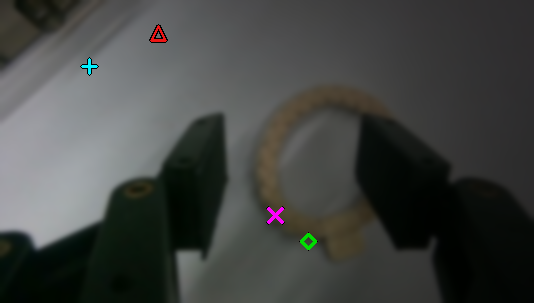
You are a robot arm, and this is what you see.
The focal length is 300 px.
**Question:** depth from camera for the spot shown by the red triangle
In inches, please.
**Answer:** 4.8

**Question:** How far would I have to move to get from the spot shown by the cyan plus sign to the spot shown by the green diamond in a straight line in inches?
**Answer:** 4.3

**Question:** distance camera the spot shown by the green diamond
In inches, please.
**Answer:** 4.5

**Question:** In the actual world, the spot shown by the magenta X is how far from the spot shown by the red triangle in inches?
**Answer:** 3.4

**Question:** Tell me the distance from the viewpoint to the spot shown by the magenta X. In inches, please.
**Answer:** 4.4

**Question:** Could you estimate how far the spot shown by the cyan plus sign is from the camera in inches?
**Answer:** 4.7

